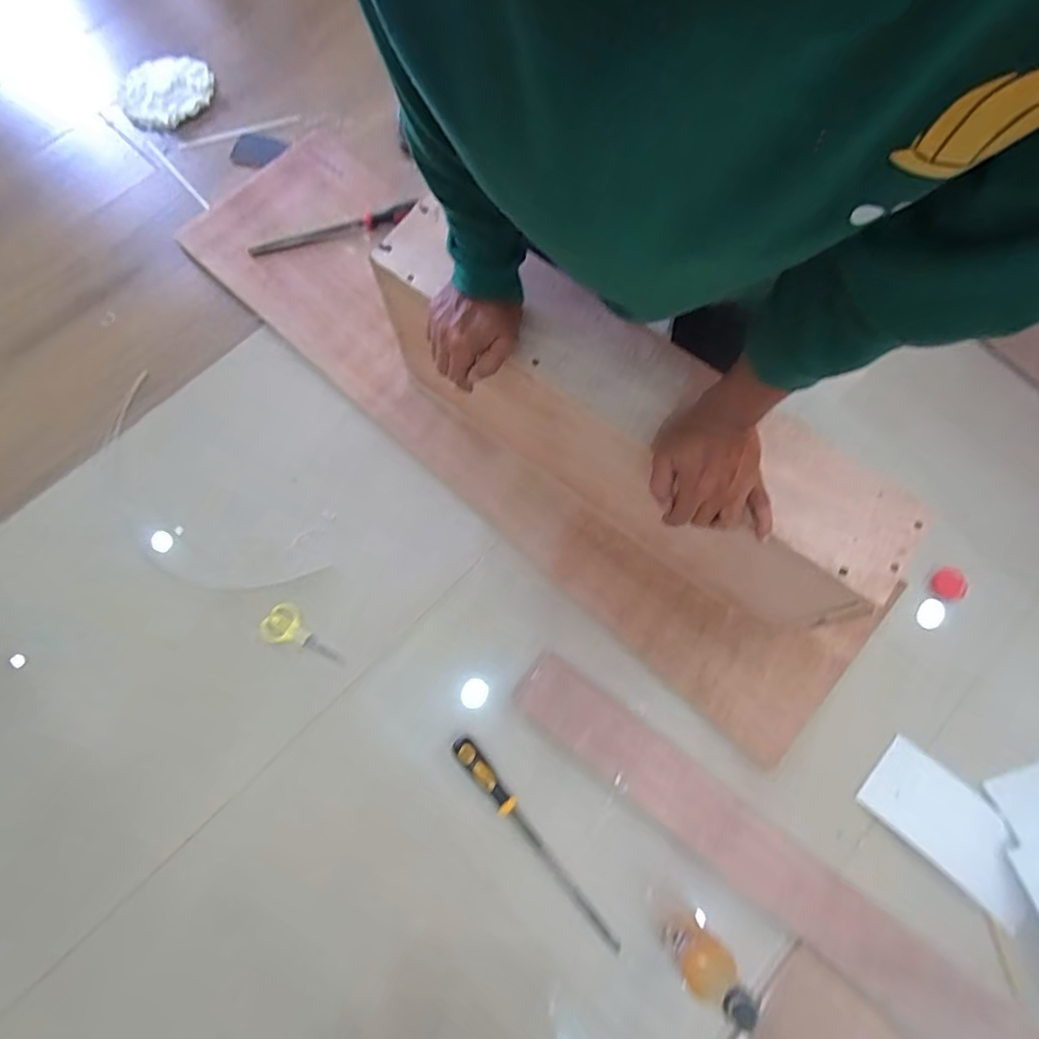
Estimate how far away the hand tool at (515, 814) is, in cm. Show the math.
Edges: (458, 737), (614, 952)
Physical size parallel to the image plane ≈ 32.9 cm
Apparent size = √((614 - 458)² + (952 - 737)²) = 266 px
Focal length ≈ 580 px
Distance = focal length × physical size / apparent size = 580 × 32.9 / 266 = 71.7 cm
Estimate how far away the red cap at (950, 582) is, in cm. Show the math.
Edges: (928, 585), (968, 585)
Physical size parallel to the image plane ≈ 5.6 cm
Apparent size = 968 - 928 = 40 px
Distance = focal length × physical size / apparent size = 580 × 5.6 / 40 = 81.2 cm
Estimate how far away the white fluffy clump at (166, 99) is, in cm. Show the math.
Edges: (118, 93), (215, 93)
Physical size parallel to the image plane ≈ 18.6 cm
Apparent size = 215 - 118 = 97 px
Distance = focal length × physical size / apparent size = 580 × 18.6 / 97 = 111.2 cm
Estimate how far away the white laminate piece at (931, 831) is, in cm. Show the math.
Edges: (869, 773), (1025, 910)
Physical size parallel to the image plane ≈ 26.2 cm
Apparent size = √((1025 - 869)² + (910 - 773)²) = 208 px
Distance = focal length × physical size / apparent size = 580 × 26.2 / 208 = 73.1 cm
